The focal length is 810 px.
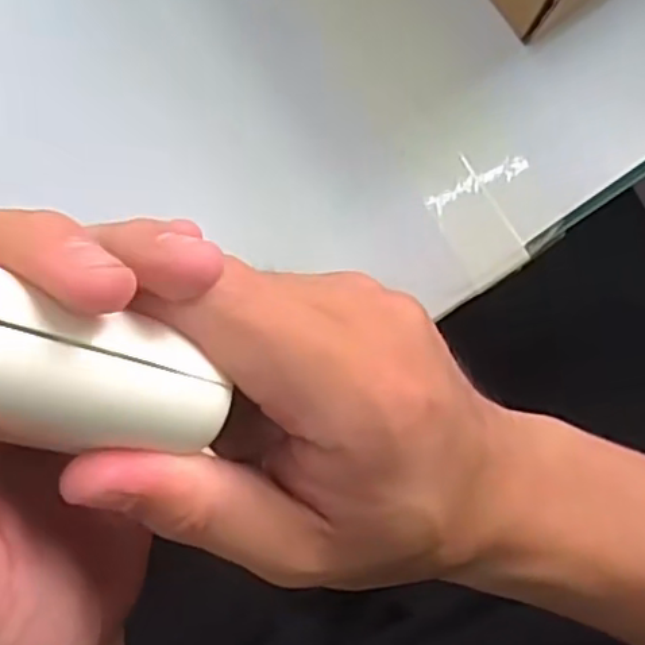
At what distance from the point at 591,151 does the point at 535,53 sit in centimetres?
4.5

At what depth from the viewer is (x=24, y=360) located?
0.494ft

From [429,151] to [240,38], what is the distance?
90 mm

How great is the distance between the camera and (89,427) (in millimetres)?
164

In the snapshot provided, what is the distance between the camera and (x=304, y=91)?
1.077 feet

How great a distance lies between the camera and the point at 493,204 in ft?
1.05

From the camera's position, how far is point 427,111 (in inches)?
12.76

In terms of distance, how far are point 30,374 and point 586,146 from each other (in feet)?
0.80

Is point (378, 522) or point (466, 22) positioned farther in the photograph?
point (466, 22)

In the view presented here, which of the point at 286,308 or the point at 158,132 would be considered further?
the point at 158,132

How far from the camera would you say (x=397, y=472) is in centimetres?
18.3

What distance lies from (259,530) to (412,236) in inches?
6.63

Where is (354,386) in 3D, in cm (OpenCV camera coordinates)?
(0.7, 1.4, 17.5)

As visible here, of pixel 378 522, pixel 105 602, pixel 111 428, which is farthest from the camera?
pixel 105 602

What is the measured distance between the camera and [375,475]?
0.18 m

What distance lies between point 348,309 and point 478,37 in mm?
184

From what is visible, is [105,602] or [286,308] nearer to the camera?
[286,308]

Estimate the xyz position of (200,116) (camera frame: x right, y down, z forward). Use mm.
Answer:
(-50, -85, 329)

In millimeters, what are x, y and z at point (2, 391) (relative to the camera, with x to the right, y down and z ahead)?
(-60, 13, 151)

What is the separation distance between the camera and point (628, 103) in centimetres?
32.1

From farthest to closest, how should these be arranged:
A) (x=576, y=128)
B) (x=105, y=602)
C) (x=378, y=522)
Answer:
(x=576, y=128)
(x=105, y=602)
(x=378, y=522)

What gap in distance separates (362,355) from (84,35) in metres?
0.22

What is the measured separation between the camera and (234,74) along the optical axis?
329mm
